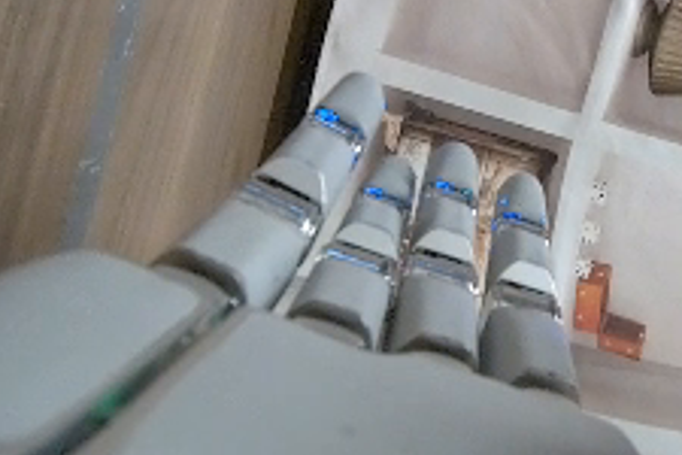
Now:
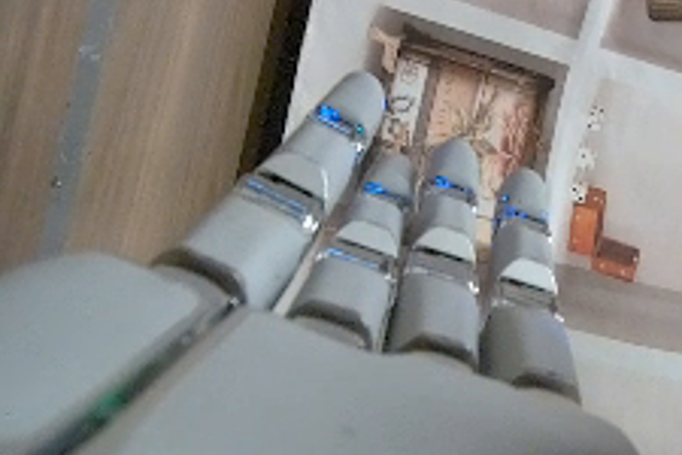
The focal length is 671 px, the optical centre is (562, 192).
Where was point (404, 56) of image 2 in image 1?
[407, 134]
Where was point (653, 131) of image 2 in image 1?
[657, 204]
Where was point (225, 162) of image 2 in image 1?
hidden
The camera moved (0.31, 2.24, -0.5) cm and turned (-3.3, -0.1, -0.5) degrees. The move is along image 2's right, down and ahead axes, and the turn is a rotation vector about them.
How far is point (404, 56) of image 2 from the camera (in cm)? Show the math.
Same point in image 1: (407, 134)
Lens distortion: small, but non-square pixels can throw off triangulation
Depth ≈ 45.7 cm
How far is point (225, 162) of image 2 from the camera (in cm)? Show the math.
Same point in image 1: hidden, so can't triangulate
Depth ≈ 41.8 cm
